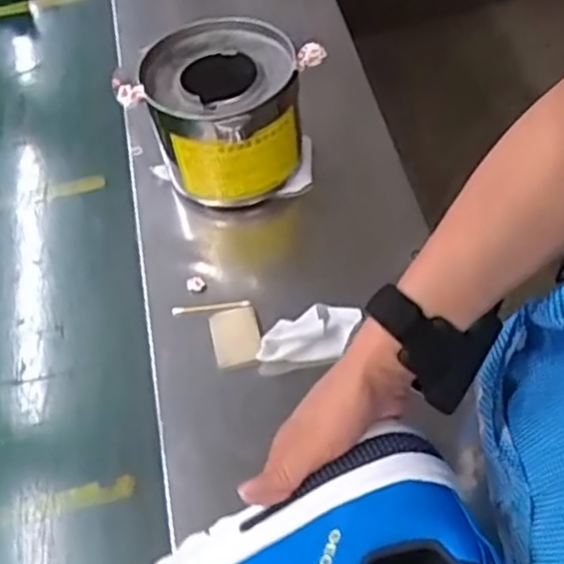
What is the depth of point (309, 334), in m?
0.602
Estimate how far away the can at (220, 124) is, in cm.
69.9
